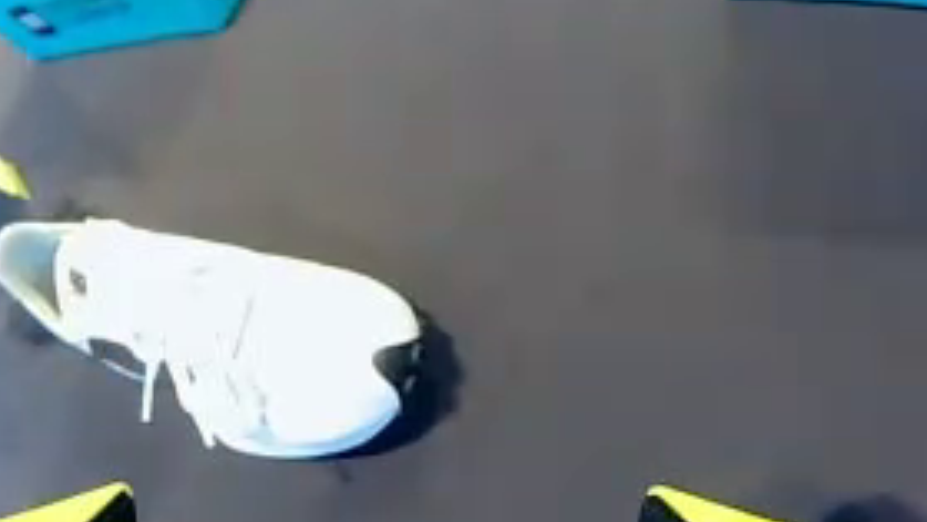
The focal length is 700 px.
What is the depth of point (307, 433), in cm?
31.6
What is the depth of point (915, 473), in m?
0.22
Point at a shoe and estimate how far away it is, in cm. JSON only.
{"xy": [290, 357], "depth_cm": 31.8}
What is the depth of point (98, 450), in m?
0.46
